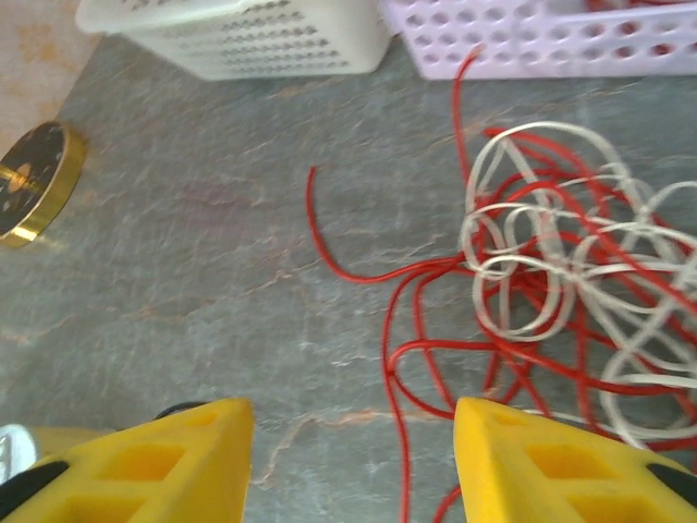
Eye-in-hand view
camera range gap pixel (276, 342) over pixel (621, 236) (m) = 0.066
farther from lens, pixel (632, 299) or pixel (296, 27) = pixel (296, 27)
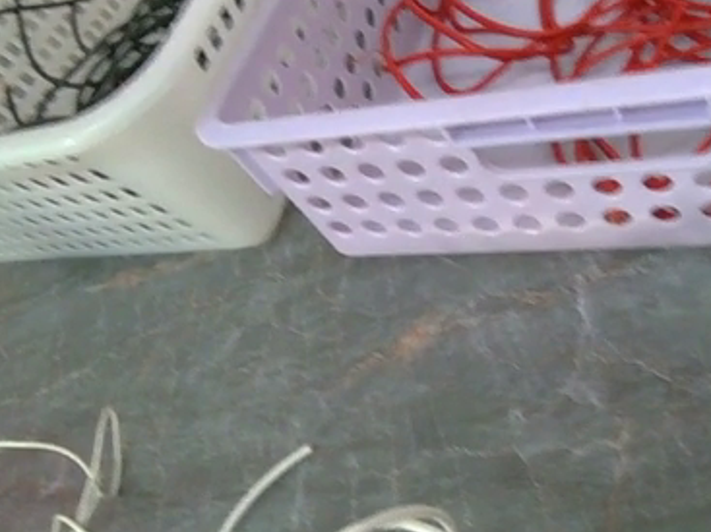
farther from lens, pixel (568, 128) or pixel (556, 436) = pixel (556, 436)
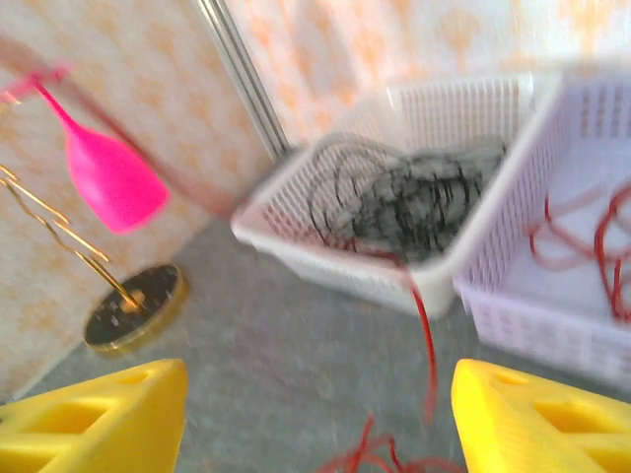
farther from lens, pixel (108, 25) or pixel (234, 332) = pixel (108, 25)
